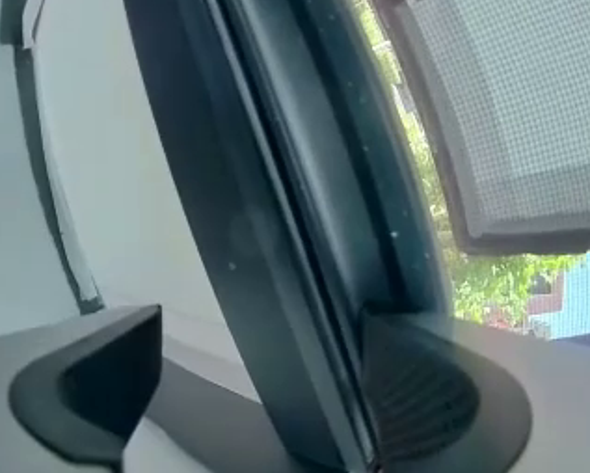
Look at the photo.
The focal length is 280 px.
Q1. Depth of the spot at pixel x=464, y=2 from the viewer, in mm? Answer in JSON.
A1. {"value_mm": 241}

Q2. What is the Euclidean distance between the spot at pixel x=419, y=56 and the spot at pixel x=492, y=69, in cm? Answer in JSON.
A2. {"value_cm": 9.2}

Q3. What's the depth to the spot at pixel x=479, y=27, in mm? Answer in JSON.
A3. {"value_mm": 248}

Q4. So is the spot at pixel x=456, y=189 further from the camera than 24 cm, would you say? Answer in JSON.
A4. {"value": true}

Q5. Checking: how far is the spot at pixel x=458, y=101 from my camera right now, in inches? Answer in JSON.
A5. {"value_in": 12.3}

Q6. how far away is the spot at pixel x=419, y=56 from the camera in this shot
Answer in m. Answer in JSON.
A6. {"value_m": 0.303}

